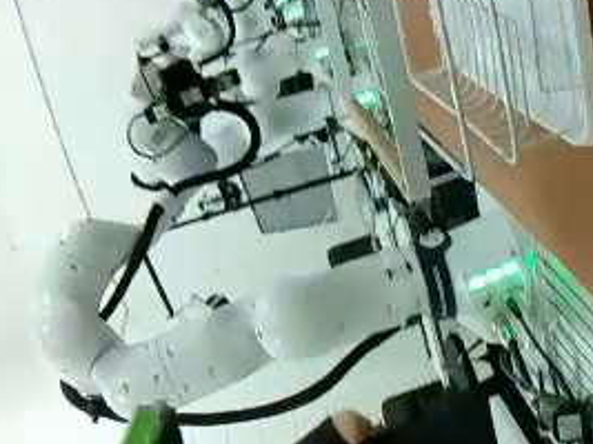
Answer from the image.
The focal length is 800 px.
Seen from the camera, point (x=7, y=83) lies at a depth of 4.8 m.
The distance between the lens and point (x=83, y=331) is 1.1 m.
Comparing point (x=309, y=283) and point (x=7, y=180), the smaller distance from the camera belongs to point (x=309, y=283).
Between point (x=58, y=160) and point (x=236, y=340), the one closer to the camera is point (x=236, y=340).
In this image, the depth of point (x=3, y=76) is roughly 4.8 m.
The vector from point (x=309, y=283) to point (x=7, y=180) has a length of 4.3 m.
